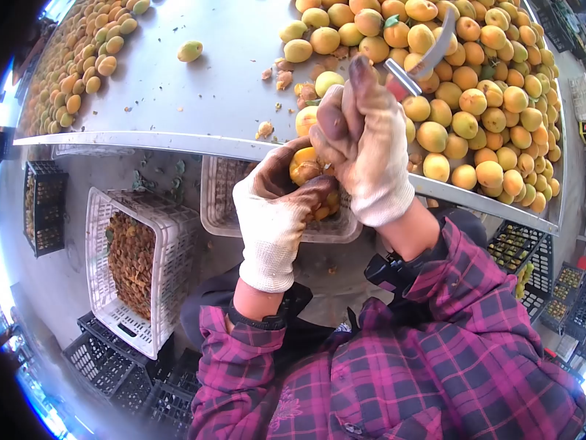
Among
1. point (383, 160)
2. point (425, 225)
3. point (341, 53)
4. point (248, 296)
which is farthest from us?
point (341, 53)

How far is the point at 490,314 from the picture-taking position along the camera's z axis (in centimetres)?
15.1

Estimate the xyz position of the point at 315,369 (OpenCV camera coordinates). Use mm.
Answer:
(23, 198, 249)

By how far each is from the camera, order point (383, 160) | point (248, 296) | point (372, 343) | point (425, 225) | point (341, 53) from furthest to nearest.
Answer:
point (341, 53)
point (372, 343)
point (248, 296)
point (425, 225)
point (383, 160)

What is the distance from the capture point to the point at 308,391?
0.21 meters

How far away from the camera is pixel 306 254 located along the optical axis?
2.607 ft

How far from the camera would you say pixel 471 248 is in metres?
0.19

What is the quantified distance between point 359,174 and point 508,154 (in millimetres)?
354

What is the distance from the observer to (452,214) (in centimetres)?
26.4

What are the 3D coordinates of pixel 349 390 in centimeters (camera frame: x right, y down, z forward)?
(5.0, 17.5, 17.5)

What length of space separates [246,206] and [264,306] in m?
0.10

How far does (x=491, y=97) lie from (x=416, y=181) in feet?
0.71

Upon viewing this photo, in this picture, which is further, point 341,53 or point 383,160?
point 341,53

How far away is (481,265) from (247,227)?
259 mm

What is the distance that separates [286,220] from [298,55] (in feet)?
0.89

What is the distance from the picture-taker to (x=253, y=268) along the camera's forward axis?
8.25 inches

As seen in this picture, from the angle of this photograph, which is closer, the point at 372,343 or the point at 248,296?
the point at 248,296

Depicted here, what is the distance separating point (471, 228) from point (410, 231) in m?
0.14

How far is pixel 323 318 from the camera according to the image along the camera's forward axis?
0.80 meters

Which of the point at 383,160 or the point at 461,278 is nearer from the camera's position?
the point at 383,160

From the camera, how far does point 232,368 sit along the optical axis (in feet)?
0.76

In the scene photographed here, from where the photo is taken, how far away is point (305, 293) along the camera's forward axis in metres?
0.28

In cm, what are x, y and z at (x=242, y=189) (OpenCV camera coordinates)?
(-4.9, -2.8, 21.0)
